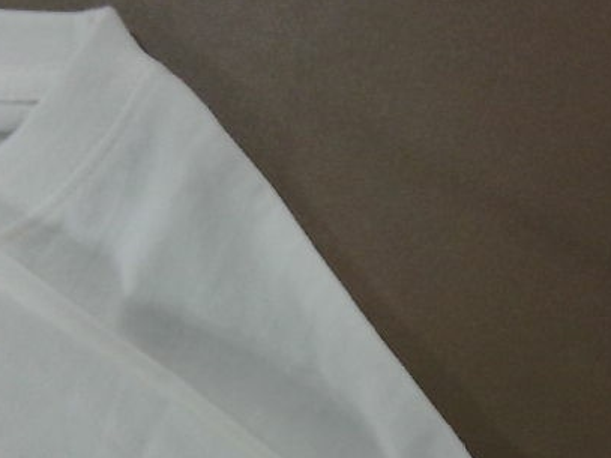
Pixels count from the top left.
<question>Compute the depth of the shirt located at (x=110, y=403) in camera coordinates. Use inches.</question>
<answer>Its depth is about 7.2 inches.</answer>
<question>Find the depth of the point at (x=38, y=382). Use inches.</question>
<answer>Roughly 7.5 inches from the viewpoint.</answer>
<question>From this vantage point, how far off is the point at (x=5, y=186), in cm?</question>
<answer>That's 19.8 centimetres.</answer>
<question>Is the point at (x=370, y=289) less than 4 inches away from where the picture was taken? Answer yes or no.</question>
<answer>No.</answer>
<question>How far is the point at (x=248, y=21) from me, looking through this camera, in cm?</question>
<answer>The camera is 19.3 centimetres from the point at (x=248, y=21).</answer>
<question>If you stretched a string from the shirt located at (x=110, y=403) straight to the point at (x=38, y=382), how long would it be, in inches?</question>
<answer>About 0.8 inches apart.</answer>
